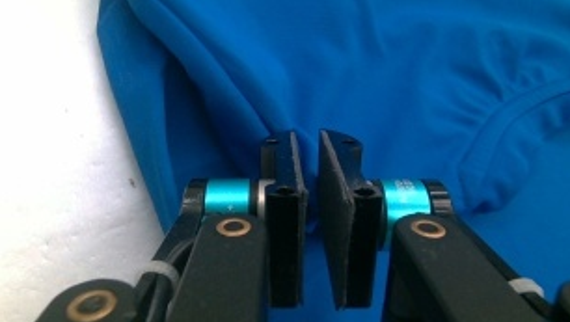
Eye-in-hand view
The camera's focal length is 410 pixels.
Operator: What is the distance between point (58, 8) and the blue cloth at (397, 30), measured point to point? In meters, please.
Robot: 0.129 m
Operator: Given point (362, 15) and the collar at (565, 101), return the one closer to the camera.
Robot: Point (362, 15)
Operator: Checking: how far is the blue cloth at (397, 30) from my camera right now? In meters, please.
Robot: 0.172 m
